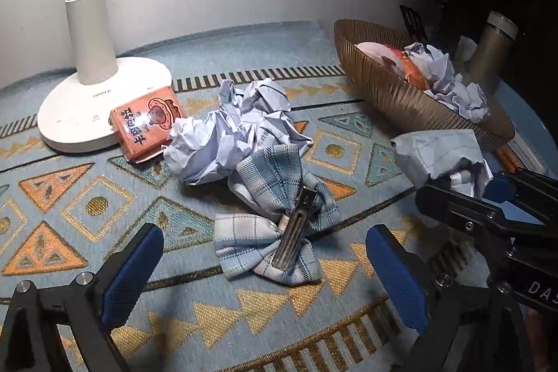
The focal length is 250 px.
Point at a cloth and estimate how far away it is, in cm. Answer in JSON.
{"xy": [268, 178], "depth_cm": 14.1}
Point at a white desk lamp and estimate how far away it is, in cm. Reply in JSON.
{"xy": [73, 116], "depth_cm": 18.6}
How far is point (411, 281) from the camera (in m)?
0.065
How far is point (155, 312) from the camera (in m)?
0.109
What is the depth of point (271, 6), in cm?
32.6
